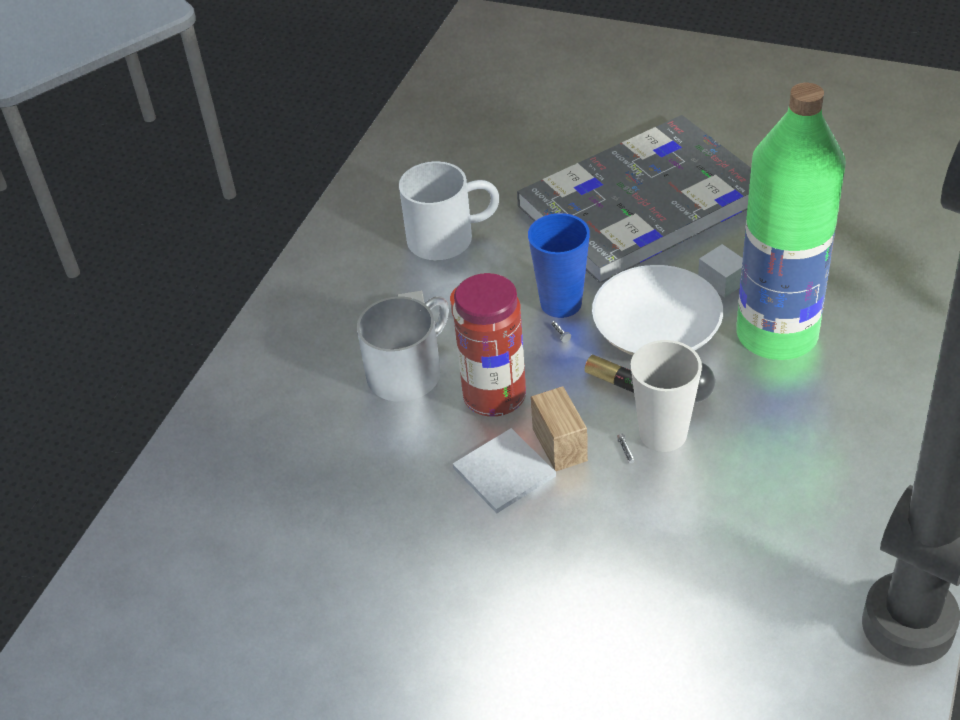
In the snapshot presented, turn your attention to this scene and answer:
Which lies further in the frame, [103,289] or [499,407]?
[103,289]

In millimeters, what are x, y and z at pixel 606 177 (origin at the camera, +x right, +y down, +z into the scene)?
(152, -219, 1636)

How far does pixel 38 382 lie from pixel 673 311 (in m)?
1.565

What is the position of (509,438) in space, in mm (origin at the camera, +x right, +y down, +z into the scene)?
(30, 80, 1387)

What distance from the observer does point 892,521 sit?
1.098 metres

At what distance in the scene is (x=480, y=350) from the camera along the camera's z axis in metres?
1.340

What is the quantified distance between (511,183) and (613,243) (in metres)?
0.189

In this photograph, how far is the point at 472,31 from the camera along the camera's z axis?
6.290 ft

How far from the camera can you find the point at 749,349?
4.779ft

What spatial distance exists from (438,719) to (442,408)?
1.184 ft

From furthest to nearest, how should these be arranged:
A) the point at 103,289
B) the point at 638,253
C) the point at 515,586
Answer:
1. the point at 103,289
2. the point at 638,253
3. the point at 515,586

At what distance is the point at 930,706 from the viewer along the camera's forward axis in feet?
3.800

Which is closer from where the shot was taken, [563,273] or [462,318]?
[462,318]

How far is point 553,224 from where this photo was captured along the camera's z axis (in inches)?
58.28

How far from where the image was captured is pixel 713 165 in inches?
64.49

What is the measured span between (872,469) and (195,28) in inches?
101.98

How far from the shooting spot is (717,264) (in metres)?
1.509
